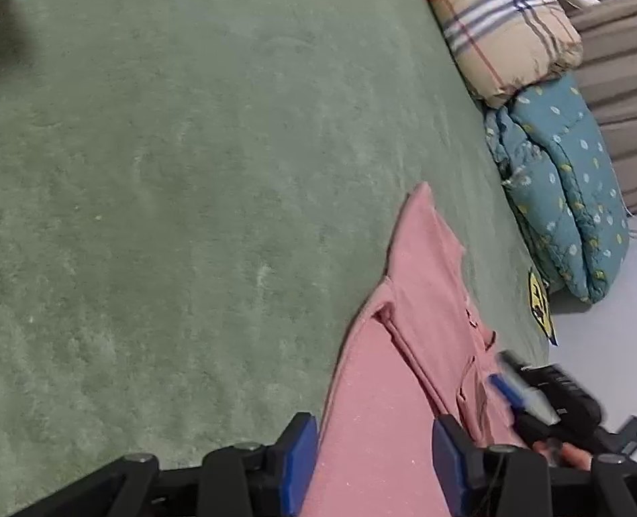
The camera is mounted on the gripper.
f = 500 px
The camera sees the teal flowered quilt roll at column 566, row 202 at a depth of 1326mm.
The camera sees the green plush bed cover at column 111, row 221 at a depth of 208mm.
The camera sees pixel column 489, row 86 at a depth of 1175mm.
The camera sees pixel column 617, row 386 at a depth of 1181mm.
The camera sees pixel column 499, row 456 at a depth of 97mm.
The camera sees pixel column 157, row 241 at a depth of 231mm.
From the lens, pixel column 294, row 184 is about 355mm away.
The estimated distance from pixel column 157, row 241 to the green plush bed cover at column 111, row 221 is 29mm.
